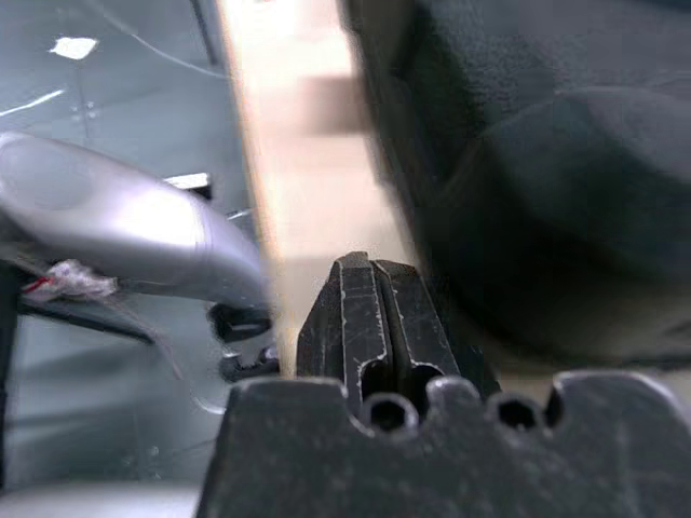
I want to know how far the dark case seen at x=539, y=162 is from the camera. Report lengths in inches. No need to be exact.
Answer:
3 in
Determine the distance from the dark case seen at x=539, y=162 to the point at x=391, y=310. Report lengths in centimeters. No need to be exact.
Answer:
4 cm
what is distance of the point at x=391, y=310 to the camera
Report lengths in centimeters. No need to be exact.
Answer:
7 cm
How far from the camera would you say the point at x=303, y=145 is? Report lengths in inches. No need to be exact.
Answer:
6 in
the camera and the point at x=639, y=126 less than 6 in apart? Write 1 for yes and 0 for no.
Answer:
1
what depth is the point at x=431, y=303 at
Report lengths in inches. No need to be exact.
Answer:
3 in
